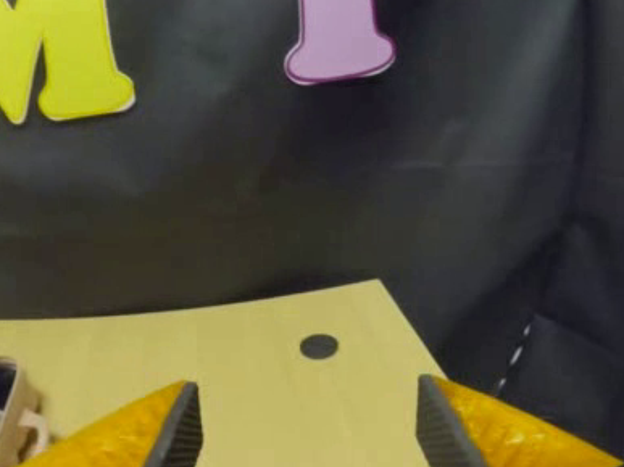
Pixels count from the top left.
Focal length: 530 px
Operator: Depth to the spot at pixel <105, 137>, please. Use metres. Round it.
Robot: 0.70 m
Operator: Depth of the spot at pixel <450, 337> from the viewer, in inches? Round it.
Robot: 39 in
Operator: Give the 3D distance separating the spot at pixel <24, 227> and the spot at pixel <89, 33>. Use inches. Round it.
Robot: 14 in
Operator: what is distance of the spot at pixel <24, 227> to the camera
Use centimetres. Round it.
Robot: 74 cm
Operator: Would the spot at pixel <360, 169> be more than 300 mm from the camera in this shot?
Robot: yes
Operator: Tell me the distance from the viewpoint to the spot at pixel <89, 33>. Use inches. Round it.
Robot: 25 in
